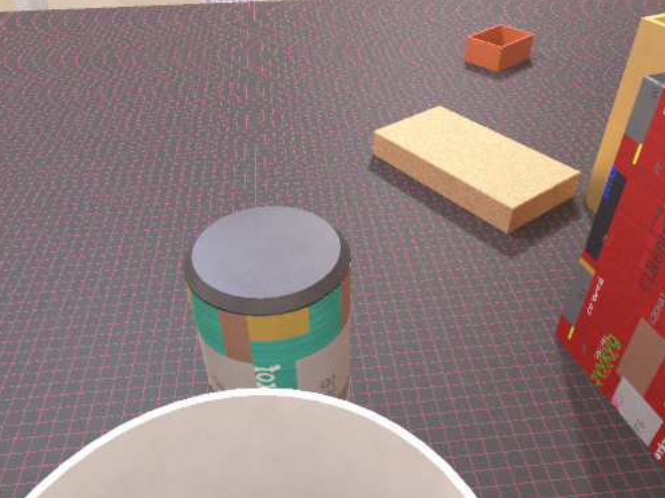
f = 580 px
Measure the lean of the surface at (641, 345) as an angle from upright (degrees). 0
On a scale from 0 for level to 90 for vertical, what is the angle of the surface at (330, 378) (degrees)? 90
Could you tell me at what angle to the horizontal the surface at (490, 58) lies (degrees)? 90
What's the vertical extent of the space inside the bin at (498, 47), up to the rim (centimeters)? 2.6
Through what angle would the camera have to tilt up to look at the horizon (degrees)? 38
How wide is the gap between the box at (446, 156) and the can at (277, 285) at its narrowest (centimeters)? 19.6
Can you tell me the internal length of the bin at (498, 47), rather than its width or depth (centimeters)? 6.1
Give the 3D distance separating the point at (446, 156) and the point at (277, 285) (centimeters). 30.5
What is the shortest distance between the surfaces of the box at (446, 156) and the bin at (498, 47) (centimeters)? 16.2
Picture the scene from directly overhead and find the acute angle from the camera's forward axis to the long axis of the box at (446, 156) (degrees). 37
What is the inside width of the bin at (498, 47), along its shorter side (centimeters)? 4.4
